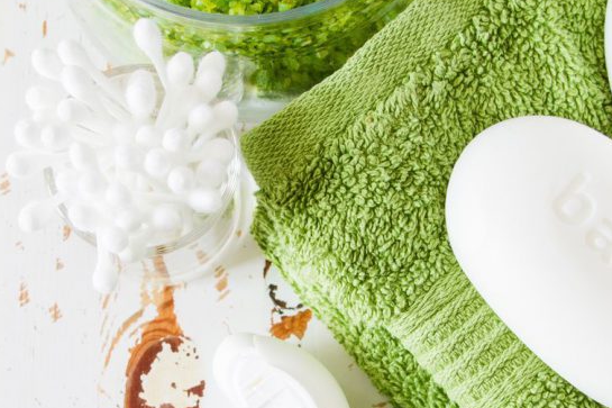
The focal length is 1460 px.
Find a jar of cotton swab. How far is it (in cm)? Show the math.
Position in the image: (135, 160)
Edges: (56, 46), (211, 268)
Size in the image = sqrt((211 - 56)^2 + (268 - 46)^2) = 271 px
True size ≈ 5.8 cm
Distance from the camera = focal length * true size / size in the image = 1460 * 5.8 / 271 = 31.2 cm
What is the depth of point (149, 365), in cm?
37.4
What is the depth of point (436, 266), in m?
0.318
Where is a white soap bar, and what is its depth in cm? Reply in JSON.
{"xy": [596, 265], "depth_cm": 29.6}
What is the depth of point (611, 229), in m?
0.298
